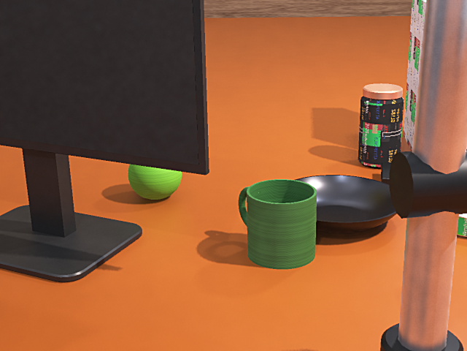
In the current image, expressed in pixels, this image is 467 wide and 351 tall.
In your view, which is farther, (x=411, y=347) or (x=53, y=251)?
(x=53, y=251)

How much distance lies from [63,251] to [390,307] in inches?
16.25

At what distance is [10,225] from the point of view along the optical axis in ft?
3.15

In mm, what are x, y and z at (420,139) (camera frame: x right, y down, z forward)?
(151, -29, 556)

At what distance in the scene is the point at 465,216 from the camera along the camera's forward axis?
0.91 m

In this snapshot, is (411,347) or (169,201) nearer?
(411,347)

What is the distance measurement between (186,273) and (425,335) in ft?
1.06

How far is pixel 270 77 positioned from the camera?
193.1 cm

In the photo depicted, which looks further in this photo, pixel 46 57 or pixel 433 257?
pixel 46 57

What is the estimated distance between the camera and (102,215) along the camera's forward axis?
1.02 m

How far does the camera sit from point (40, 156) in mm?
893

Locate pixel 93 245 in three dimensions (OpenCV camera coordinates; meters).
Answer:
(-0.183, 0.091, 0.896)

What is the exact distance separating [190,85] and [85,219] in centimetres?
32.3

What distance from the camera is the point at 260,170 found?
1.19 m

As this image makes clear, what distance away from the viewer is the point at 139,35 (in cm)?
75.9

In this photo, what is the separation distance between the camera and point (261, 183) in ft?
2.91
